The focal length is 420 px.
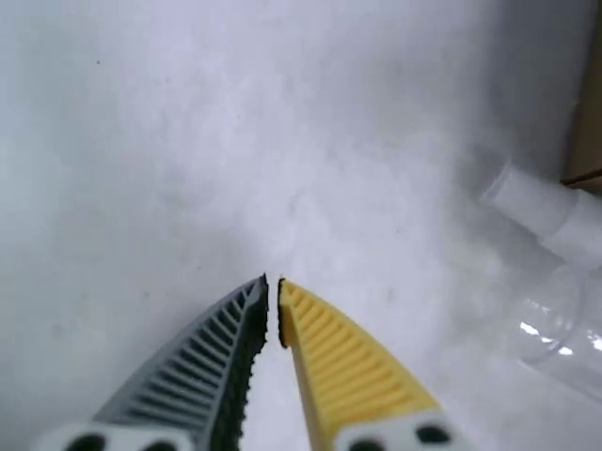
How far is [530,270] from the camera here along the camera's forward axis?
6.02 inches

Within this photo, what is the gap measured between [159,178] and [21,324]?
0.074 metres

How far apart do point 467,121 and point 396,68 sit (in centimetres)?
3.4

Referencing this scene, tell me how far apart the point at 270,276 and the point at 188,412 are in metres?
0.077

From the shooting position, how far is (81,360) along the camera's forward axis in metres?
0.156

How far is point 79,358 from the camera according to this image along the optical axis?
6.13 inches

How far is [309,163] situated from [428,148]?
4.5 centimetres

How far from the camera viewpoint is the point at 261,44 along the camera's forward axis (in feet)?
0.550

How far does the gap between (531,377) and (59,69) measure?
0.212 meters

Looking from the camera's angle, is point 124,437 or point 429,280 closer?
point 124,437

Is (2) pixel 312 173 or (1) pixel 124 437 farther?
(2) pixel 312 173

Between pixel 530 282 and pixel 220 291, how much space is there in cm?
11.2

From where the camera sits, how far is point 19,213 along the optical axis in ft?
0.535

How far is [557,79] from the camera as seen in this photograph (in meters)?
0.161

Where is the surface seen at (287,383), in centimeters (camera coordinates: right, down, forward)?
(-0.5, 5.6, 15.2)

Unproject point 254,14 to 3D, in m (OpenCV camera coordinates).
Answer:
(-0.019, -0.085, 0.169)

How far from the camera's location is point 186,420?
80mm

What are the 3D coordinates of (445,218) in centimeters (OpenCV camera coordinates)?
(5.3, -0.3, 15.6)

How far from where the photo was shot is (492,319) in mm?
151

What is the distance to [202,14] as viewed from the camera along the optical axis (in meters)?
0.170
